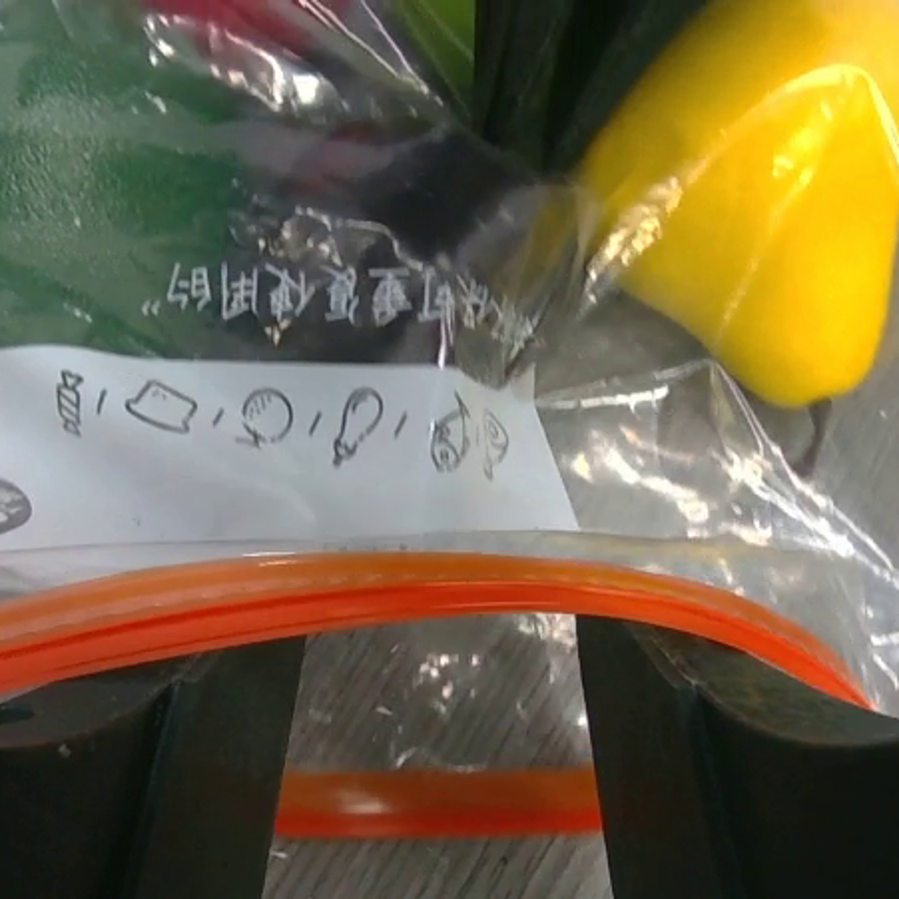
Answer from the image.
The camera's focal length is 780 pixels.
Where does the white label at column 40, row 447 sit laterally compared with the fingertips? 2.4 inches left.
